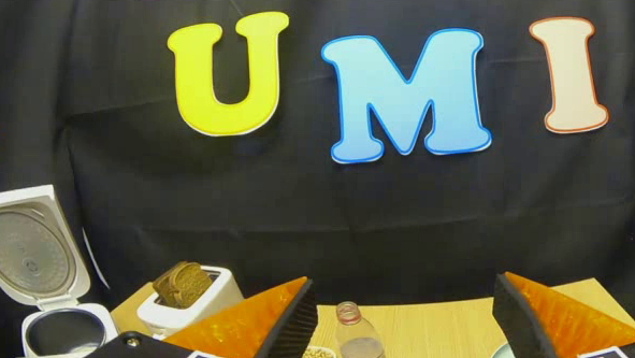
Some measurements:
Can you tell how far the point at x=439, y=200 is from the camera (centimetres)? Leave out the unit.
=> 73.3
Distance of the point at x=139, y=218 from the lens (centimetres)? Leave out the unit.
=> 90.1
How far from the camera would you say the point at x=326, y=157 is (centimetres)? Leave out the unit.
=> 77.9
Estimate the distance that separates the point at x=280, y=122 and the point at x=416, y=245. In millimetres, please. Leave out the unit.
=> 448
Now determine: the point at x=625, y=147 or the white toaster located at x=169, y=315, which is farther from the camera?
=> point at x=625, y=147
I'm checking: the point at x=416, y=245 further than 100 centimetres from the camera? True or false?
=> False
